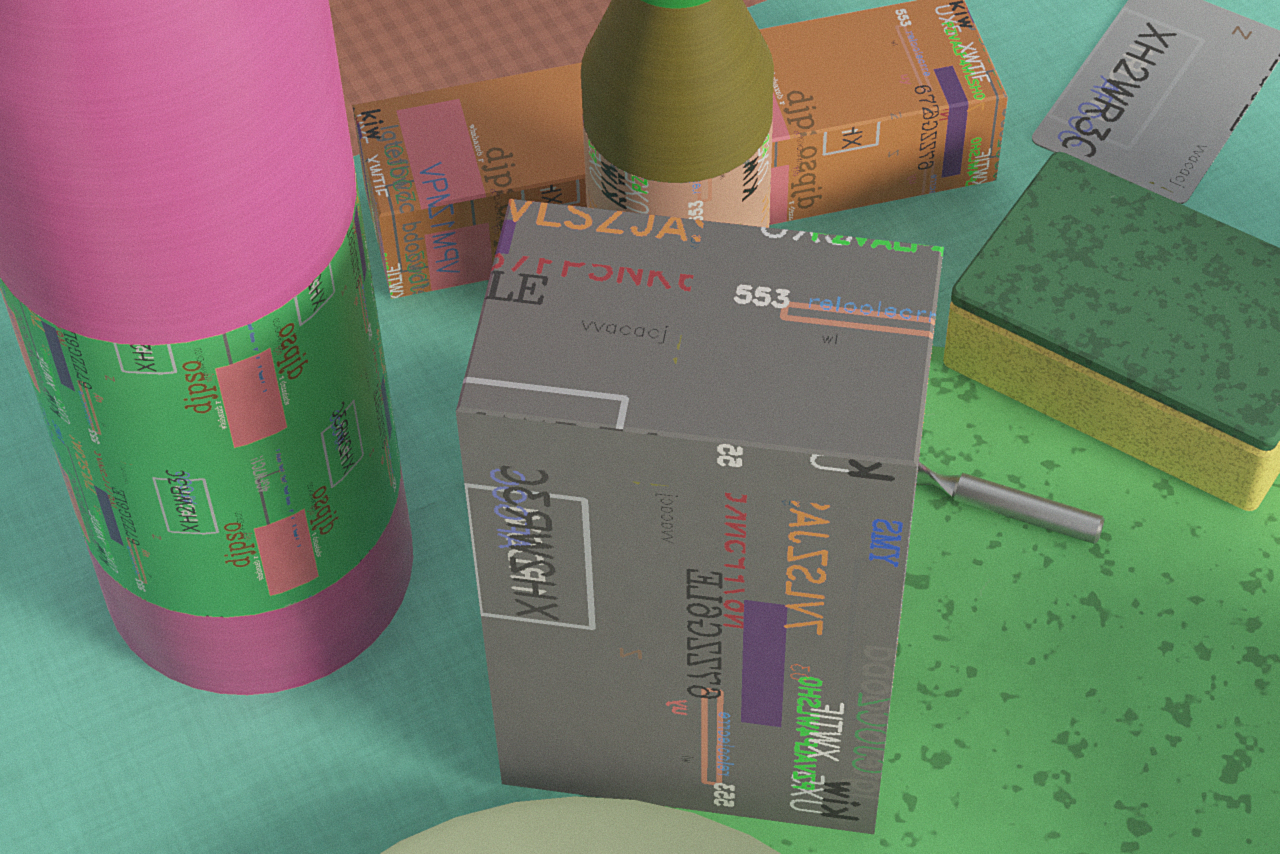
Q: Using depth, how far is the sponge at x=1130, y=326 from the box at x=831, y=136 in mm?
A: 111 millimetres
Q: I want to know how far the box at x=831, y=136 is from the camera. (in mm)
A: 790 millimetres
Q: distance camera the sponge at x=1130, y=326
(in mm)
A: 742 millimetres
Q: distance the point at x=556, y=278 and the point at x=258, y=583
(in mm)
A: 142 millimetres
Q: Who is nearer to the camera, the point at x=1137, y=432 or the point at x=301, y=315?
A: The point at x=301, y=315
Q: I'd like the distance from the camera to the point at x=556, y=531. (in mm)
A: 596 millimetres
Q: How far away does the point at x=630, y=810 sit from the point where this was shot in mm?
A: 671 millimetres
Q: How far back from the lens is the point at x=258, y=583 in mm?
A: 677 millimetres
